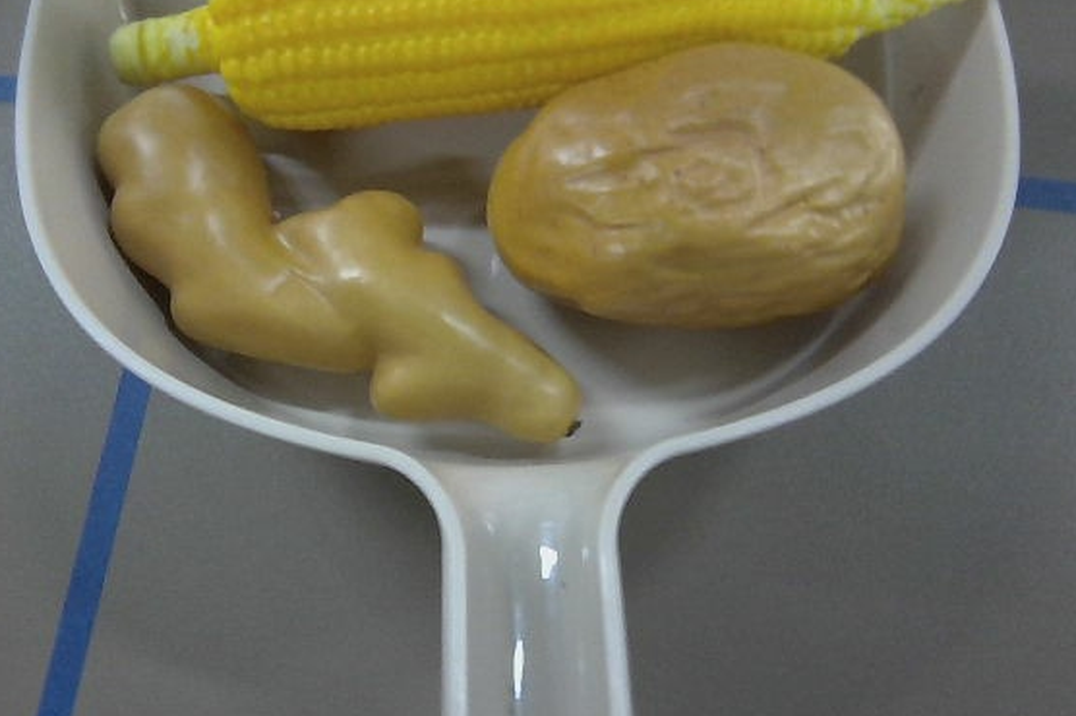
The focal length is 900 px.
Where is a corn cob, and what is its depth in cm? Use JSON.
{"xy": [341, 22], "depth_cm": 20.5}
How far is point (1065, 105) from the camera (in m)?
0.28
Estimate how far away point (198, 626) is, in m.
0.25
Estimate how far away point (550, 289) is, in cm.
20.3
